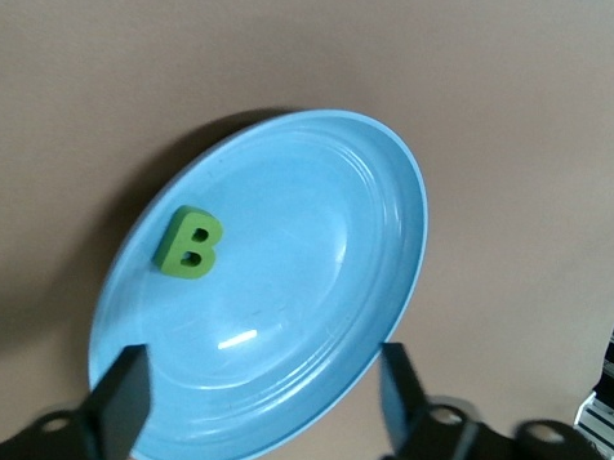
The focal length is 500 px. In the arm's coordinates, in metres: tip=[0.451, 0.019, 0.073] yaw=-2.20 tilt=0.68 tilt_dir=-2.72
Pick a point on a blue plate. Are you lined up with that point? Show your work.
Blue plate: at (258, 344)
Spot straight below the gripper: (176, 263)
Error right in the image ≈ 0.043 m
Error up in the image ≈ -0.078 m
Image right, in the arm's axes = (cos(yaw), sin(yaw)) = (cos(-2.20), sin(-2.20)) = (-0.589, -0.808)
Image up, in the arm's axes = (-sin(yaw), cos(yaw)) = (0.808, -0.589)
Move = error right * image right + error up * image up = 0.043 * (-0.589, -0.808) + (-0.078) * (0.808, -0.589) = (-0.088, 0.011) m
New position = tip + move = (0.451, 0.019) + (-0.088, 0.011) = (0.363, 0.030) m
Distance to move = sqrt((-0.088)^2 + 0.011^2) = 0.089 m
Lined up (within 0.02 m)? 0.089 >= 0.02, so no
